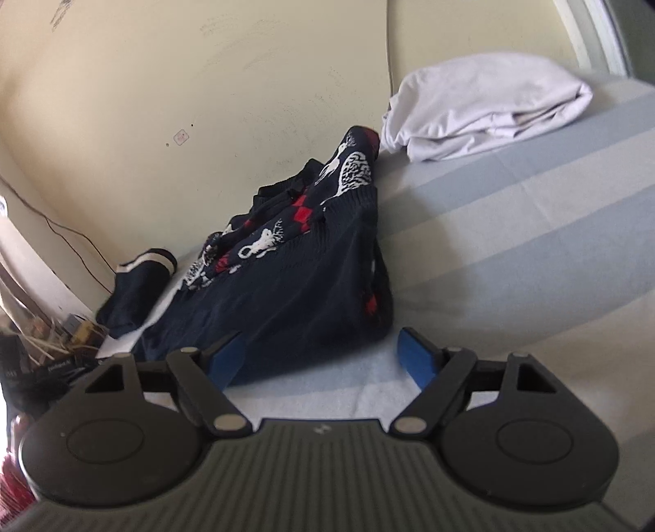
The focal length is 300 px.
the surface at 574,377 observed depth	0.082 m.
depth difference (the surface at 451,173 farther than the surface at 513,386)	0.165 m.
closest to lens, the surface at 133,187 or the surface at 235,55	The surface at 235,55.
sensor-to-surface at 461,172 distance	0.222 m.
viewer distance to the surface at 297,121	0.463 m.
